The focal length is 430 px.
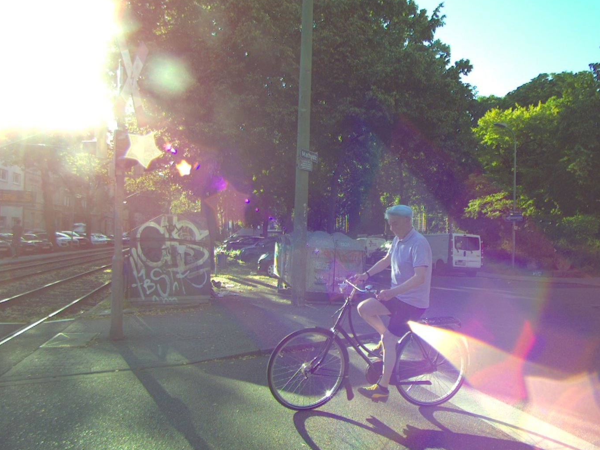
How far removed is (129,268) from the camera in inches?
340

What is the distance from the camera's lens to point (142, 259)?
8.71 metres

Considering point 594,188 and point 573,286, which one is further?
point 594,188

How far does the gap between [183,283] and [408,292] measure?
6.32 metres

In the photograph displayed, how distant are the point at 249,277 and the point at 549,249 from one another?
53.5ft

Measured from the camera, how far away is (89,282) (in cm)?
1401

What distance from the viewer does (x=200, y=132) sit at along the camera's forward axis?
13.6 metres

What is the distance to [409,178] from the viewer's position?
31.0 meters

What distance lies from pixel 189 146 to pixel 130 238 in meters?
5.70

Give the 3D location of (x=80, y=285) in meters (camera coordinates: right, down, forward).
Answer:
(-6.72, 1.78, 13.09)

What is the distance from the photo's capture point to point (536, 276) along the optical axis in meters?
18.7

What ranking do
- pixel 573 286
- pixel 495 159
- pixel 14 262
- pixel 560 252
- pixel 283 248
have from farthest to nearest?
pixel 495 159
pixel 560 252
pixel 14 262
pixel 573 286
pixel 283 248

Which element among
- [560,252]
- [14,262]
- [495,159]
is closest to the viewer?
[14,262]

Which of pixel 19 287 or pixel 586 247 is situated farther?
pixel 586 247

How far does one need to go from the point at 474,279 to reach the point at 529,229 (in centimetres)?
1171

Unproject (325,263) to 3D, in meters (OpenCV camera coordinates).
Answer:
(0.56, 0.83, 9.74)

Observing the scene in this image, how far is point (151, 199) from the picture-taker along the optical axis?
69356 millimetres

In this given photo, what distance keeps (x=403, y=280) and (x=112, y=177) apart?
4.35 meters

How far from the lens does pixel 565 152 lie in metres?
31.3

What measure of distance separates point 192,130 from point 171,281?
18.9 feet

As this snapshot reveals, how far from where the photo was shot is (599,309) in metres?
9.80

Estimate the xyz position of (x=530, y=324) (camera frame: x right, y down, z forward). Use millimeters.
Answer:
(4202, 1757, 7908)

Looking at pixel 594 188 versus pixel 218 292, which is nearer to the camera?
pixel 218 292
